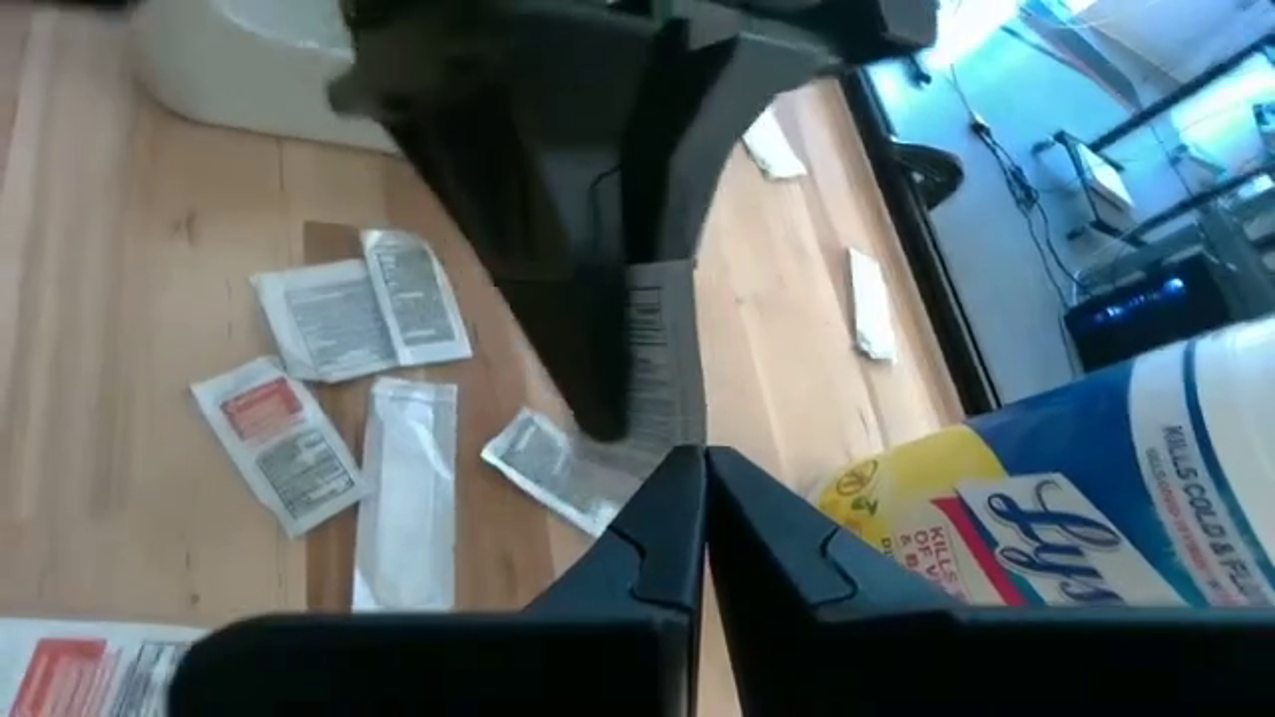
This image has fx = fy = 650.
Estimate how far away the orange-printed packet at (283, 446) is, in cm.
22.8
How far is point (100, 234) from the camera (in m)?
0.22
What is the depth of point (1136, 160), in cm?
326.3
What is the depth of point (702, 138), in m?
0.12
